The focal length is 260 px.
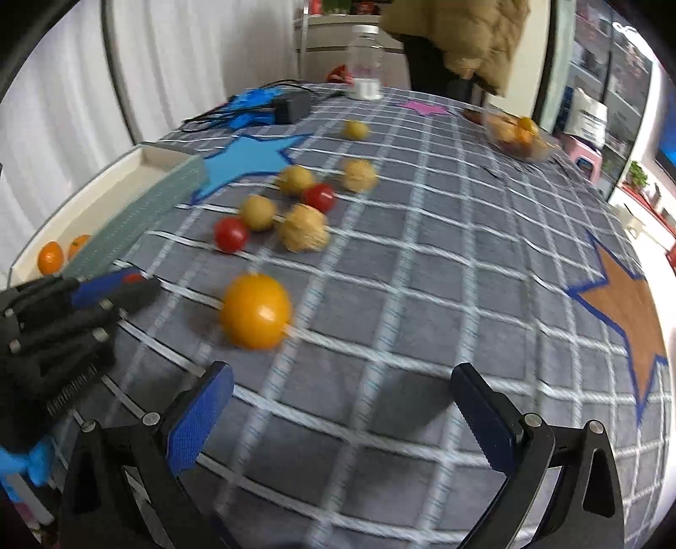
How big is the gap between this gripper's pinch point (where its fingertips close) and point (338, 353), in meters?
0.011

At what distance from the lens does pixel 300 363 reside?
0.387ft

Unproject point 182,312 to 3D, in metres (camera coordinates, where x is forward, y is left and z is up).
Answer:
(0.135, 0.094, -0.014)

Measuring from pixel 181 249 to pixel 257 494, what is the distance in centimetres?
16.7

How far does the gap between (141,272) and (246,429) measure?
14.4cm

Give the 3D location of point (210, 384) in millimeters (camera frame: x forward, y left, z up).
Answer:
(87, 50, -37)

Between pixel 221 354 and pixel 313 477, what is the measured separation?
7.4cm

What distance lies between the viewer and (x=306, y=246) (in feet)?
0.505

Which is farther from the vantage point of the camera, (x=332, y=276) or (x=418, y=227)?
(x=418, y=227)

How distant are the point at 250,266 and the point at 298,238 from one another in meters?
0.035

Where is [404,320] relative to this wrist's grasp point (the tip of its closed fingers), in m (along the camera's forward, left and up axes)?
(0.001, -0.032, 0.020)

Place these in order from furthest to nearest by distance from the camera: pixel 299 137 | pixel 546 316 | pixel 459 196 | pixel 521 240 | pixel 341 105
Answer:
1. pixel 341 105
2. pixel 299 137
3. pixel 459 196
4. pixel 521 240
5. pixel 546 316

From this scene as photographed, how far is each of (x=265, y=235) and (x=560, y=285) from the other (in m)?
0.217

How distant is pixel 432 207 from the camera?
0.185 meters

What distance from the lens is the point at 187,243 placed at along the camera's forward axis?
0.169 metres

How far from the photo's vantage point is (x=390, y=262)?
15.3 cm

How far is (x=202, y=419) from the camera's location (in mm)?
75

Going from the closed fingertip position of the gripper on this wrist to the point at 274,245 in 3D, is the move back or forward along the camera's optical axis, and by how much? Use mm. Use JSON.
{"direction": "forward", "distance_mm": 34}

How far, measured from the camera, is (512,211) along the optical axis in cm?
18.7

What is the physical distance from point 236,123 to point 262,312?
342 millimetres

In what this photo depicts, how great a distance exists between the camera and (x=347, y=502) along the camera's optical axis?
0.080 metres

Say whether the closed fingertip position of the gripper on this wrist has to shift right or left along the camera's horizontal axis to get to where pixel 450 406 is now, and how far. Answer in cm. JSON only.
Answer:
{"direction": "right", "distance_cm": 4.9}

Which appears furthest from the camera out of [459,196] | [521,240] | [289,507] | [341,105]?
[341,105]

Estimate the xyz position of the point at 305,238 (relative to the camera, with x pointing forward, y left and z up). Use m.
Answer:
(0.150, 0.020, 0.030)

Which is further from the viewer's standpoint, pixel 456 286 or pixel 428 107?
pixel 428 107

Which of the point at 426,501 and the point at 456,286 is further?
the point at 456,286

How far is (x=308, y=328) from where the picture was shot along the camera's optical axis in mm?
129
